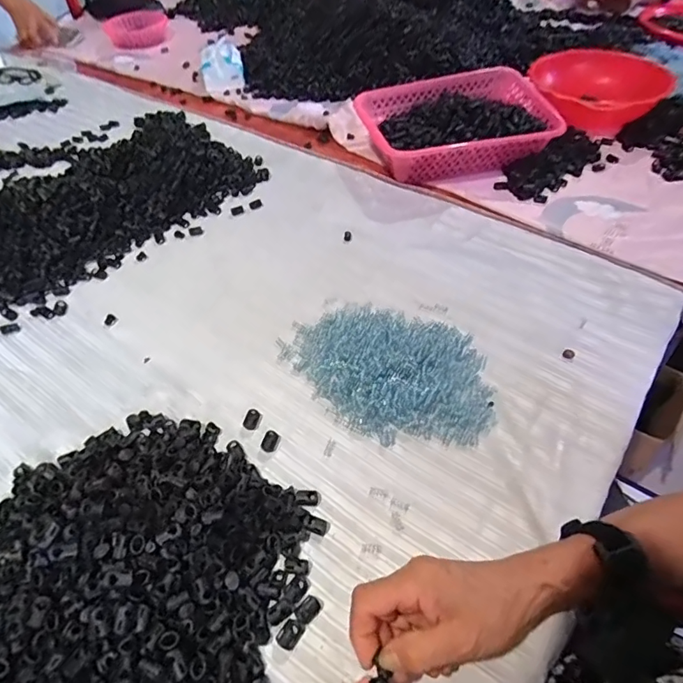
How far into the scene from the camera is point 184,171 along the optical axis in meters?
0.75

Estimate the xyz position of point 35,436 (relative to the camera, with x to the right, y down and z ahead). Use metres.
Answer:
(-0.312, 0.097, 0.486)

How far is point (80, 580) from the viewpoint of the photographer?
1.200ft

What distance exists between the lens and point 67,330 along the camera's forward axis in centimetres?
59.0

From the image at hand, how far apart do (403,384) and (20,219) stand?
56.7 cm

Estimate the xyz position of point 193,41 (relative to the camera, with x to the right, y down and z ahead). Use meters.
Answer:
(-0.370, -0.748, 1.191)

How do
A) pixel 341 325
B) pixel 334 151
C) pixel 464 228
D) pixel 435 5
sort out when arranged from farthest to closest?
1. pixel 435 5
2. pixel 334 151
3. pixel 464 228
4. pixel 341 325

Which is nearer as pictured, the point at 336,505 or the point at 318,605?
the point at 318,605

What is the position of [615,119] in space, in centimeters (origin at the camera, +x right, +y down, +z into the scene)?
(50.8, -41.3, 88.7)

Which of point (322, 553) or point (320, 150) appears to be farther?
point (320, 150)

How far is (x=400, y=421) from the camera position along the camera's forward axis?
19.09 inches

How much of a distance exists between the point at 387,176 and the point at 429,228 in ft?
0.44

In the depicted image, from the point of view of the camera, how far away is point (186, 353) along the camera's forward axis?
56.1 cm

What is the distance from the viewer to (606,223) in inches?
28.65

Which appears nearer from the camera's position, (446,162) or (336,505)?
(336,505)

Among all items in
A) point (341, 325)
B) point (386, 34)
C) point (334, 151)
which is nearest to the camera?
point (341, 325)

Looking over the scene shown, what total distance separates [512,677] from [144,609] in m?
0.27

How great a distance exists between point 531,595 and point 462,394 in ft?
0.74

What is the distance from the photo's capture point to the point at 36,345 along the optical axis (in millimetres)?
574

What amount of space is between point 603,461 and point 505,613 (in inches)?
9.06

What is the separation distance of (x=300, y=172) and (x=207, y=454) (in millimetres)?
543

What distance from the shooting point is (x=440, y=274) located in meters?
0.63

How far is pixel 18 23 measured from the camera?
3.935 feet
